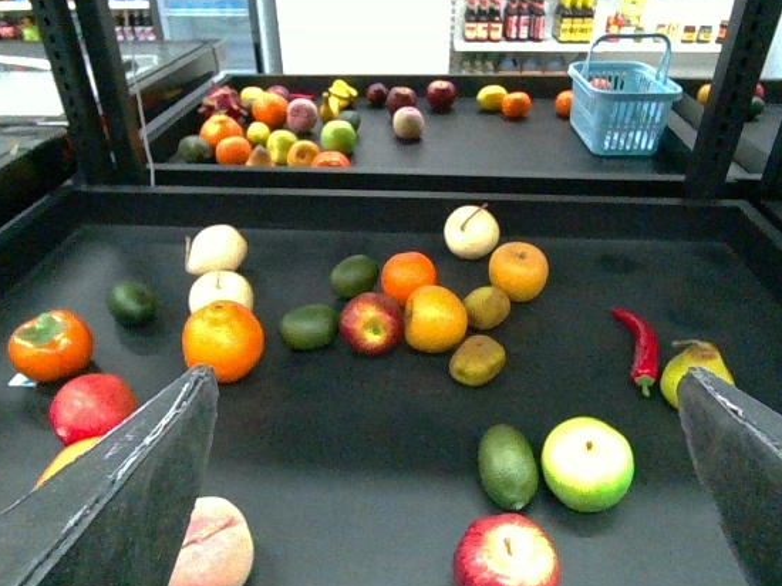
Relative to the TCP, is the red apple at column 505, row 555 off to the right? Answer: Yes.
In the gripper's own coordinates, how far up or down is the red apple at column 505, row 555 from its approach axis, in cm? Round it. Positive means up. Answer: -34
